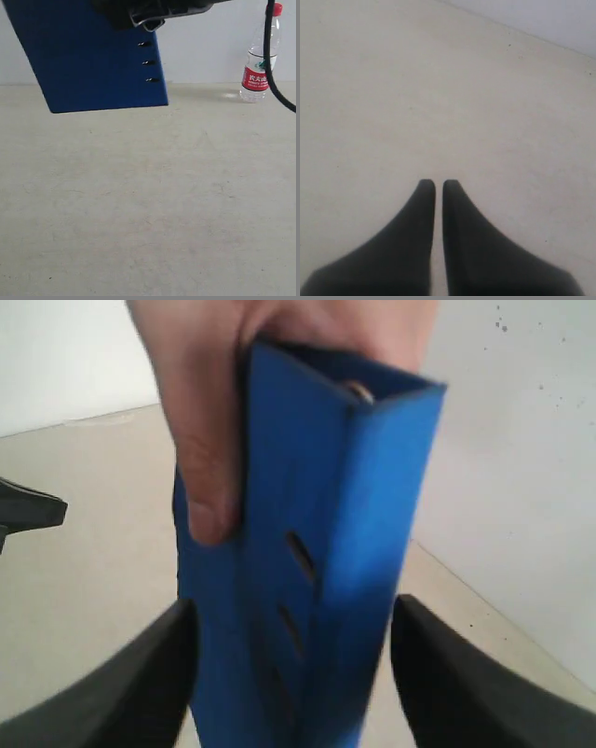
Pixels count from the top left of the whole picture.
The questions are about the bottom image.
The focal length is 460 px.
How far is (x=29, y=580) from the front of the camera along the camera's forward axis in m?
0.573

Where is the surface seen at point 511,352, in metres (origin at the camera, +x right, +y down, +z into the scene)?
(0.231, -0.164, 0.498)

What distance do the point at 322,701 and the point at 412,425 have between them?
0.200ft

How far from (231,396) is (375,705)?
0.476 meters

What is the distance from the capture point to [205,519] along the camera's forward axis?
0.110 metres

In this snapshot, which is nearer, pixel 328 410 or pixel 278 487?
pixel 328 410

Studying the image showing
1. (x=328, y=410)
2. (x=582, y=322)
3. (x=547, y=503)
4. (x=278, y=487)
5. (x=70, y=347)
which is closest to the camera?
(x=328, y=410)

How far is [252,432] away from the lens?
9.9 centimetres

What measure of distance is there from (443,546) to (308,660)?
603 millimetres

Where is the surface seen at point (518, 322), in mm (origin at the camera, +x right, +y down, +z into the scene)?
(231, -190, 482)

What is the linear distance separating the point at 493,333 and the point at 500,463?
5.77 inches

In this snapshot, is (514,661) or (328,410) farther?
(514,661)

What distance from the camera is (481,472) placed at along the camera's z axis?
56.9 cm

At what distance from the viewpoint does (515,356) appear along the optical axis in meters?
0.495

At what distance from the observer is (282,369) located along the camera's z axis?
8.2 cm

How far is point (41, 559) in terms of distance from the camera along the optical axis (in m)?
0.601

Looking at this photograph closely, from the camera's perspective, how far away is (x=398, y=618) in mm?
113
